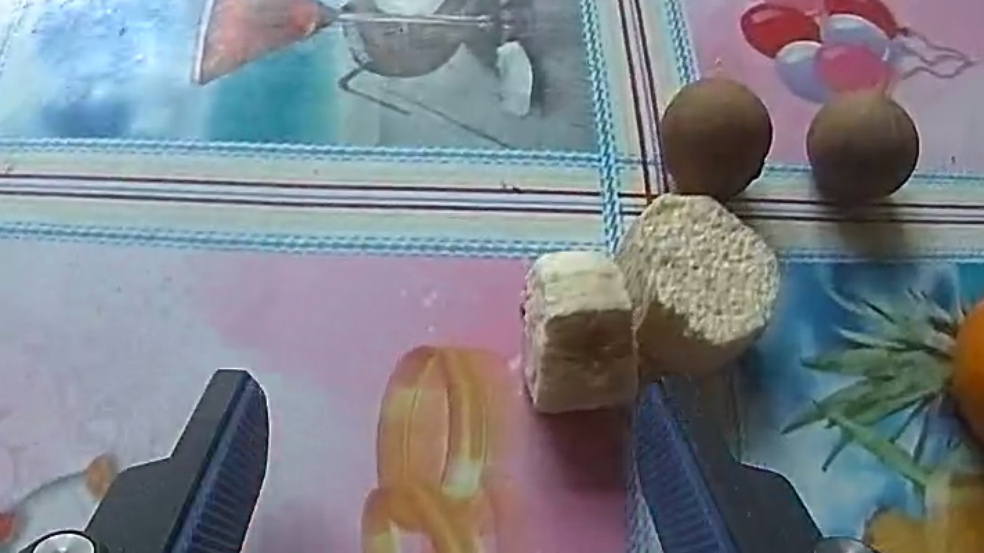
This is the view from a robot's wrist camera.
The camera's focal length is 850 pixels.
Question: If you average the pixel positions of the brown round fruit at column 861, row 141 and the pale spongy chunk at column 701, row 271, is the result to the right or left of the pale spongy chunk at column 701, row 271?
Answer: right

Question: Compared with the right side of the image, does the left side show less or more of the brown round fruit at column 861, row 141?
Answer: less

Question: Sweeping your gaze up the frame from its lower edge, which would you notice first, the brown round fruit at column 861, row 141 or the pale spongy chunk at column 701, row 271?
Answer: the pale spongy chunk

